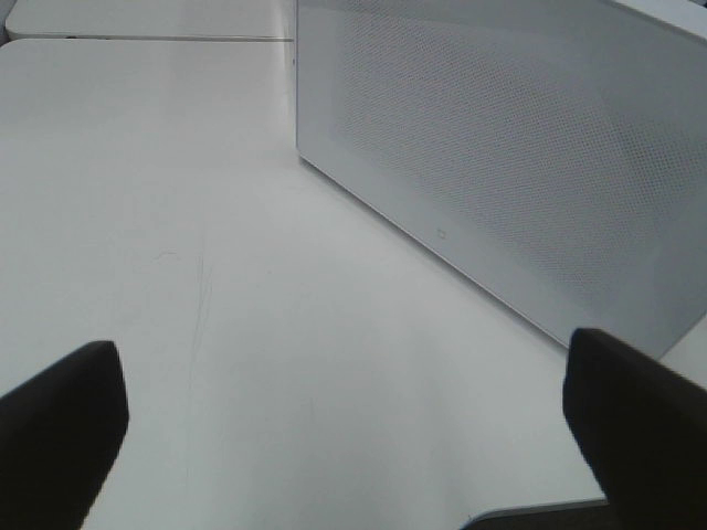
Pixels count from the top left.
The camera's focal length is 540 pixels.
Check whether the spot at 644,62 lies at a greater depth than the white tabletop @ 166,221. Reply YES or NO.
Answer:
NO
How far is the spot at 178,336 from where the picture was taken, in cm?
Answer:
approx. 42.2 centimetres
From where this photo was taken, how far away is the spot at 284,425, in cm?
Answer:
approx. 38.1 centimetres
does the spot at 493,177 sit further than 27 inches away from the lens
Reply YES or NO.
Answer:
NO
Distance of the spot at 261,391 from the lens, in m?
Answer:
approx. 0.396 metres
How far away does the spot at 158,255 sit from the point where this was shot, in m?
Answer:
approx. 0.472 metres
